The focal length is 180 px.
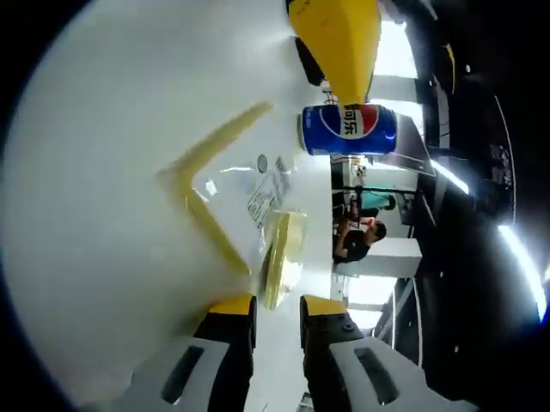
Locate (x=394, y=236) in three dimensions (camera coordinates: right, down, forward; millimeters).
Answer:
(2851, 591, 3797)

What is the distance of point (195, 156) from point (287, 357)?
28.6 centimetres

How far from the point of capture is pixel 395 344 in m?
2.81

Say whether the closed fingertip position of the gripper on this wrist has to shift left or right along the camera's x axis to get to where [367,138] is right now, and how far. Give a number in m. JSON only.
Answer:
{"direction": "right", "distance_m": 0.080}

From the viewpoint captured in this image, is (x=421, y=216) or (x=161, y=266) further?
(x=421, y=216)

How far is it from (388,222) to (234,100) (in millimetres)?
4506

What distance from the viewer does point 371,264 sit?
11.664 ft

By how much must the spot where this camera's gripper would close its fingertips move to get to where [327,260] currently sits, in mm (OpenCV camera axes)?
(119, 71, 328)

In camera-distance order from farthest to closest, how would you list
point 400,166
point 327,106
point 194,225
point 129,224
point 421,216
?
point 421,216 → point 400,166 → point 327,106 → point 194,225 → point 129,224

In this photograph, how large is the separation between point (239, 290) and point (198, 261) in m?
0.04

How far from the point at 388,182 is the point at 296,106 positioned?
3.92 metres

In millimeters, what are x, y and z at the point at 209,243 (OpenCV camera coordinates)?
(-34, 15, 85)

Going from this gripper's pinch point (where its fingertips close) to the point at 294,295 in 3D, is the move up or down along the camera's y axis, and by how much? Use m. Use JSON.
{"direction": "down", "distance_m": 0.051}

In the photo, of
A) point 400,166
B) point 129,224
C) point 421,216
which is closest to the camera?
point 129,224

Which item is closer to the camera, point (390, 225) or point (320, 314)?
point (320, 314)

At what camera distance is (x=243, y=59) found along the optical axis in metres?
0.10

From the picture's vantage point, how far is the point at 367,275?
3.72 m

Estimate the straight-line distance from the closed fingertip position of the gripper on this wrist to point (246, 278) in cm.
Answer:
3.7

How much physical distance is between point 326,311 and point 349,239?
6.223 ft

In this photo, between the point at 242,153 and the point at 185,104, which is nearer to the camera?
the point at 185,104

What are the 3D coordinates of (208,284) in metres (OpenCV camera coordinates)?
(-0.036, 0.037, 0.084)

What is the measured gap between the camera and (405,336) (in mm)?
2565

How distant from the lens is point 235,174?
86mm

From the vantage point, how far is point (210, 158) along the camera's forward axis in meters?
0.07

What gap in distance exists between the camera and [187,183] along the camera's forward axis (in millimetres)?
64

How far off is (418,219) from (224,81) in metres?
1.65

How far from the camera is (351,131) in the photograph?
0.16m
